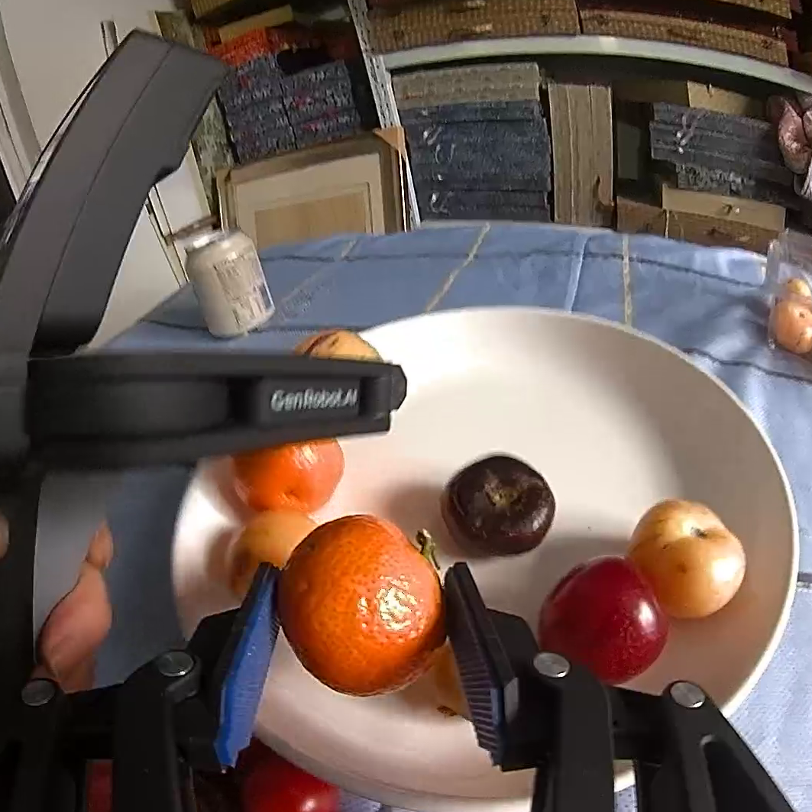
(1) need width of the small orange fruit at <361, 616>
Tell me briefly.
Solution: Something like 41 millimeters.
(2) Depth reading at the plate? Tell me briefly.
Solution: Around 212 millimeters.
